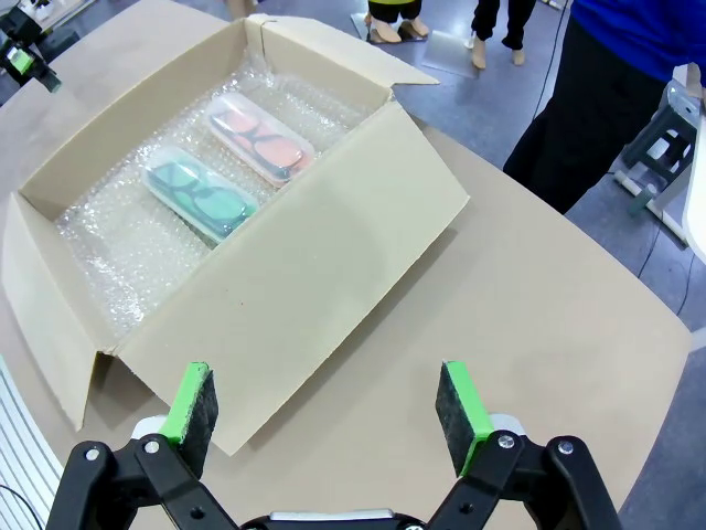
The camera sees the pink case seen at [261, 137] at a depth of 43 centimetres.
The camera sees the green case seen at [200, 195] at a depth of 40 centimetres.
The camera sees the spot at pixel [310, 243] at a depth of 33 centimetres.
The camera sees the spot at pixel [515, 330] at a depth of 38 centimetres.
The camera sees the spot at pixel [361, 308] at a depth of 34 centimetres.
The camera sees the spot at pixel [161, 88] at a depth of 41 centimetres.
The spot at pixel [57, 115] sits 51 centimetres from the camera.
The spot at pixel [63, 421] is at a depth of 33 centimetres.
